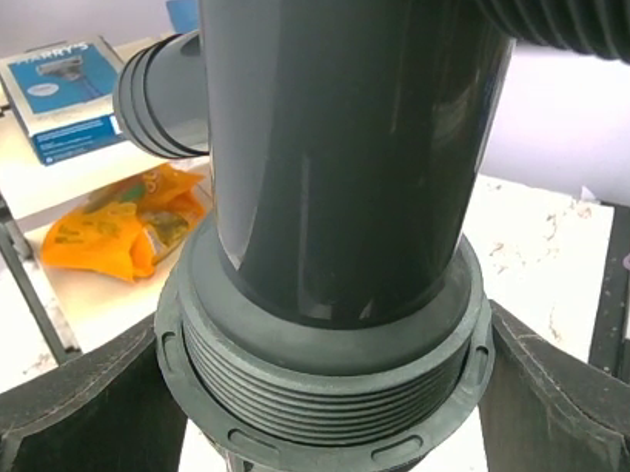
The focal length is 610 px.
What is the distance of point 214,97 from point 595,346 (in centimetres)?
66.7

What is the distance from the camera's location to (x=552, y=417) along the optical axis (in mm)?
83

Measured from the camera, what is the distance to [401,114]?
74 millimetres

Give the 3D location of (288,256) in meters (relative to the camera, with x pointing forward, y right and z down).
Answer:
(0.090, -0.004, 0.003)

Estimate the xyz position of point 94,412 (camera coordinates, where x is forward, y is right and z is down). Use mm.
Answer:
(91, -32, 26)

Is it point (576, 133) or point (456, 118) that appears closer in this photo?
point (456, 118)

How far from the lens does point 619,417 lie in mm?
75

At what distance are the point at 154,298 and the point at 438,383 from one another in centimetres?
64.1

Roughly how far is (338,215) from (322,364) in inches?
1.05

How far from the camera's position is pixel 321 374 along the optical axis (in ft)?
0.317

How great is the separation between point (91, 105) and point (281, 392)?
0.546m

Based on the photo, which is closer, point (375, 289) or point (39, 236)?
point (375, 289)

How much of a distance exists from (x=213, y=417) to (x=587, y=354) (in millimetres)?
630

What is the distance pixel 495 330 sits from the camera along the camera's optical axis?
0.120 meters

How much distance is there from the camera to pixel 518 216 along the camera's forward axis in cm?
82.1

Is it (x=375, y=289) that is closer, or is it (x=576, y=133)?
(x=375, y=289)

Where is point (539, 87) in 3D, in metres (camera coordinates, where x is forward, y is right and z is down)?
(0.822, 0.315, -0.208)

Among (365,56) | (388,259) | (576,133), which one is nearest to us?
(365,56)

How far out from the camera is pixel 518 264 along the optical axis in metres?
0.750

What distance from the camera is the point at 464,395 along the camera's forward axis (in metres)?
0.109

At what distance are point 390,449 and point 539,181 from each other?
2.889ft

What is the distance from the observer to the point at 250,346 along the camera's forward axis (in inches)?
3.91

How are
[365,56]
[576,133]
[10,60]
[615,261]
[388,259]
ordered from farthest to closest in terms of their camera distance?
1. [576,133]
2. [615,261]
3. [10,60]
4. [388,259]
5. [365,56]
